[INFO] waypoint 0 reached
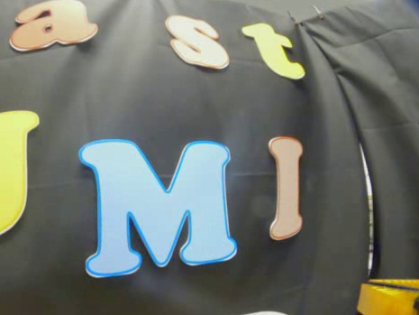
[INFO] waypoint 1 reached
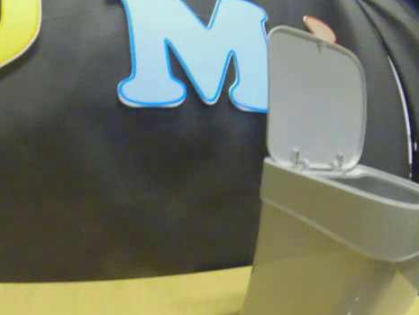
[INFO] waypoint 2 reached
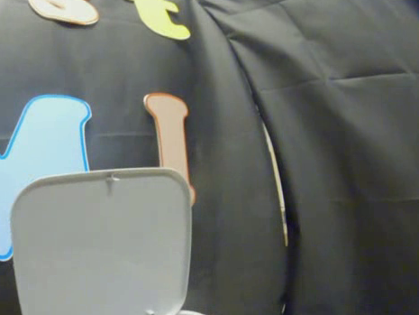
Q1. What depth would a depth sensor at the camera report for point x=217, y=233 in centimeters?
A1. 76.1

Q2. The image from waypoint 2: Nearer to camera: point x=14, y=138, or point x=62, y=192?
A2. point x=62, y=192

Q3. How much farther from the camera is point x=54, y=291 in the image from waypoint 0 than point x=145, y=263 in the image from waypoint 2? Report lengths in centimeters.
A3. 20.8

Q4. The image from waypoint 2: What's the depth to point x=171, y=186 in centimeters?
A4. 32.5

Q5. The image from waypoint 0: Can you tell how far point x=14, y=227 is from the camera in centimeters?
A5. 49.8

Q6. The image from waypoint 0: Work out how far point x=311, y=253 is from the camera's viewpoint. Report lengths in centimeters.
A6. 89.2

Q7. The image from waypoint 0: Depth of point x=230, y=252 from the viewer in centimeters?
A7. 71.8

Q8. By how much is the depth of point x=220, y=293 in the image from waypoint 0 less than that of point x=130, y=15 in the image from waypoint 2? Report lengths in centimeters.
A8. 13.6

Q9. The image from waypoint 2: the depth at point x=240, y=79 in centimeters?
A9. 92.7

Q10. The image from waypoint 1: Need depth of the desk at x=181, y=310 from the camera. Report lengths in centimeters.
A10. 44.5

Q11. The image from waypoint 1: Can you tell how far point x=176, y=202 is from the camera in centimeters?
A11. 54.7

